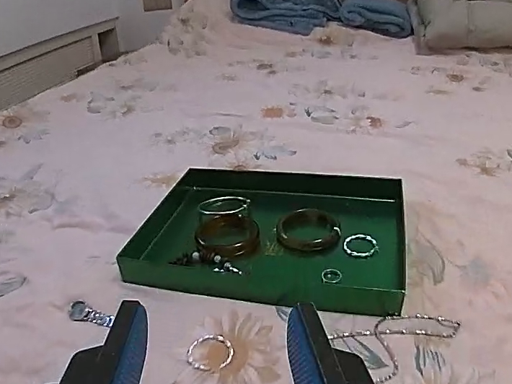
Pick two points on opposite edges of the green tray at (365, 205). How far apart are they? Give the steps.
True size ≈ 31.2 cm
Edge pixels: (136, 231), (405, 248)
Apparent size = √((405 - 136)² + (248 - 231)²) = 270 px
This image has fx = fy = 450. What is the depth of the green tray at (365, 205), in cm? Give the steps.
Distance from the camera = focal length × true size / apparent size = 450 × 31.2 / 270 = 52.0 cm
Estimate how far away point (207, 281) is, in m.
0.44
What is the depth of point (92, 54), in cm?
213.9
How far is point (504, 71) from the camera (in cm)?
110.2
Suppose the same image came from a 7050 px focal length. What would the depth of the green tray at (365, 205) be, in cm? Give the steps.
Distance from the camera = focal length × true size / apparent size = 7050 × 31.2 / 270 = 814.7 cm
